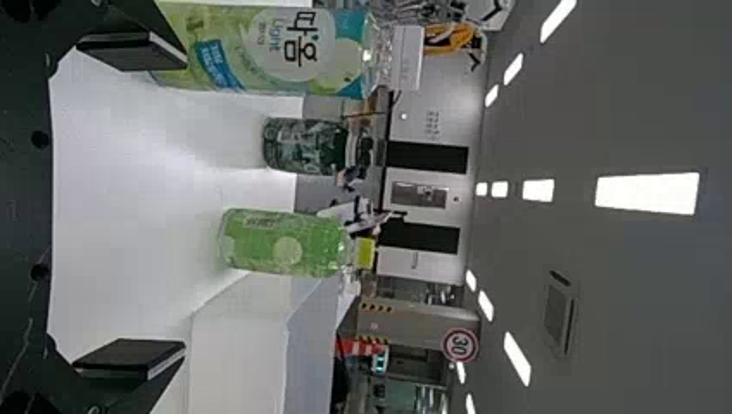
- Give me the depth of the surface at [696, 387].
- 215.4 centimeters
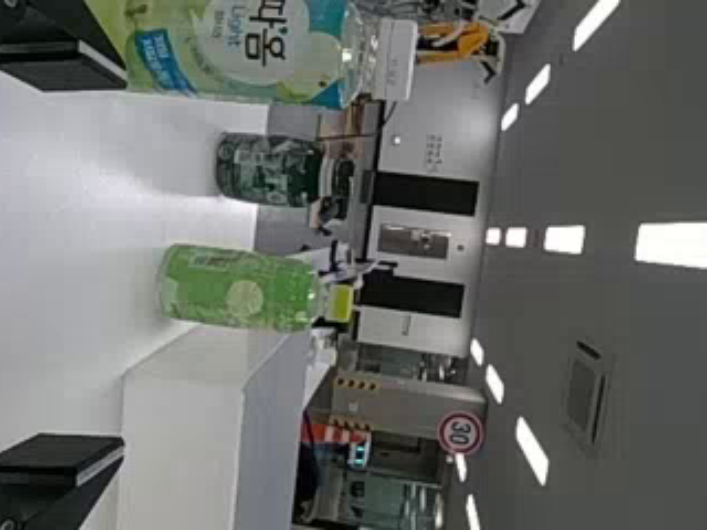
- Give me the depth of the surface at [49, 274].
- 25.9 centimeters
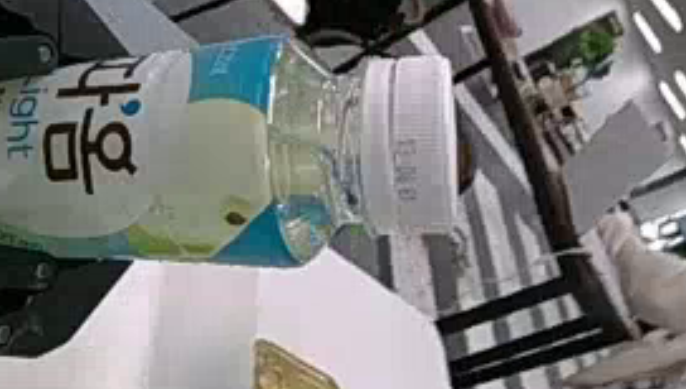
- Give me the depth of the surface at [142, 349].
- 35.0 centimeters
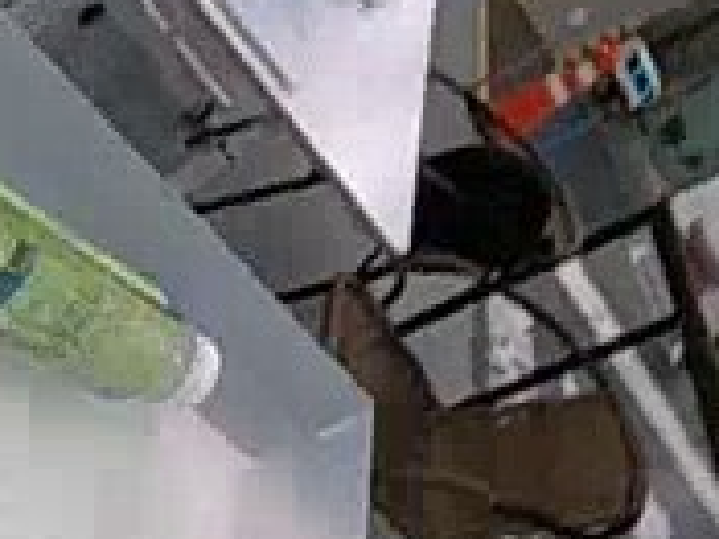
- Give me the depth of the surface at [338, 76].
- 120.6 centimeters
